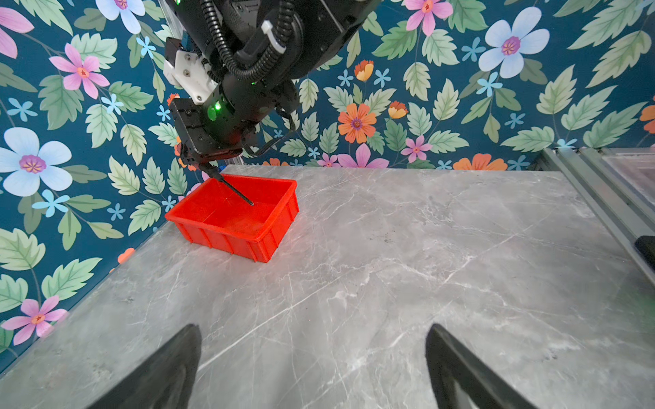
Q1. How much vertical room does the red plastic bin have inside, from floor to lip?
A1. 0.061 m

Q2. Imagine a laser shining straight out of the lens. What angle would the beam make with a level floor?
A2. 37°

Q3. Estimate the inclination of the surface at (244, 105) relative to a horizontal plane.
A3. 61°

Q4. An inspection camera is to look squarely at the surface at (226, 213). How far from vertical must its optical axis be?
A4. 0°

